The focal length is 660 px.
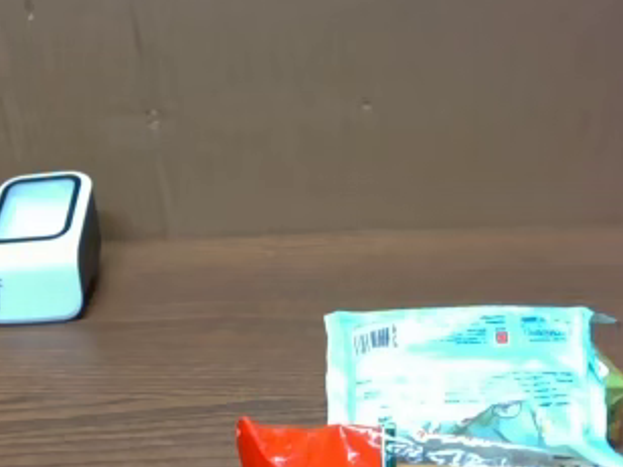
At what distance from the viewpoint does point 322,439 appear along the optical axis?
281mm

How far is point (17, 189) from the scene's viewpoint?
21.37 inches

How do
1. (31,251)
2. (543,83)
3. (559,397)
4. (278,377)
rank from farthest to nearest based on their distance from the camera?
(543,83), (31,251), (278,377), (559,397)

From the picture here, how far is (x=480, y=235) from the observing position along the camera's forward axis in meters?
0.619

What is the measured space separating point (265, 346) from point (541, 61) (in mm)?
328

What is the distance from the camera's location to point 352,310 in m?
0.505

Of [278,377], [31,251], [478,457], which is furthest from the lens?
[31,251]

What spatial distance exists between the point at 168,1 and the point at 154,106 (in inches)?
3.65

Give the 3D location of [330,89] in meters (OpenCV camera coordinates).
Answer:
(0.013, -0.124, 0.590)

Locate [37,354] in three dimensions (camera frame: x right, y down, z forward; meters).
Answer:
(-0.203, 0.090, 0.458)

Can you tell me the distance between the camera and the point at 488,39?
0.573 metres

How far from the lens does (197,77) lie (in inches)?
23.11

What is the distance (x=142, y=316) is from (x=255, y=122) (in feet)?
0.686

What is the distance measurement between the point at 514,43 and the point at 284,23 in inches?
7.34

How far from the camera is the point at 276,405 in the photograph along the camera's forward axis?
401 millimetres

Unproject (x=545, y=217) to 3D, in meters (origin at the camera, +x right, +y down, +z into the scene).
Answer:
(0.202, -0.013, 0.631)

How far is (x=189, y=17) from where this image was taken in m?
0.567

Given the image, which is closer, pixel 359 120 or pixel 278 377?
pixel 278 377

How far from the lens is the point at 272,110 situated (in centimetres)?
59.8

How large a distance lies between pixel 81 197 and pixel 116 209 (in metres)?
0.104

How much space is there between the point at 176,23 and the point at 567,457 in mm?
451

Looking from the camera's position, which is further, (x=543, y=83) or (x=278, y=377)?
(x=543, y=83)

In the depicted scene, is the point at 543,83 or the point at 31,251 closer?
the point at 31,251
